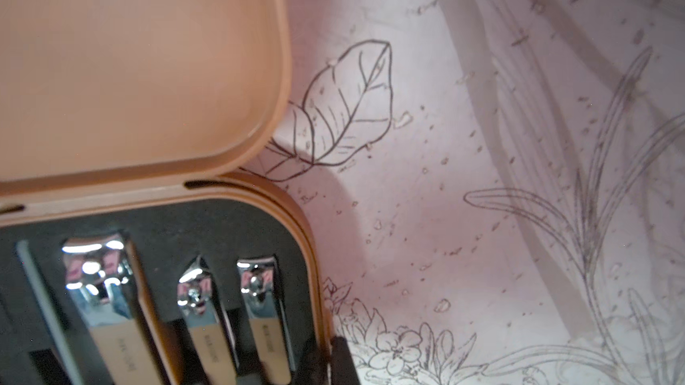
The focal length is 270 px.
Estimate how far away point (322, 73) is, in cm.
8.6
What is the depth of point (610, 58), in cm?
8.9
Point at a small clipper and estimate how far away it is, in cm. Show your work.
Pixel: (262, 300)
Edges: (250, 325), (285, 318)
Size in the image = sqrt((285 - 250)**2 + (325 - 318)**2) = 36 px
Real size ~ 1.1 cm
Distance from the camera = focal length * real size / size in the image = 270 * 1.1 / 36 = 8.2 cm
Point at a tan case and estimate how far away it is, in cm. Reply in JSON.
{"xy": [118, 81], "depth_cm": 7.0}
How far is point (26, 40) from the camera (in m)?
0.067
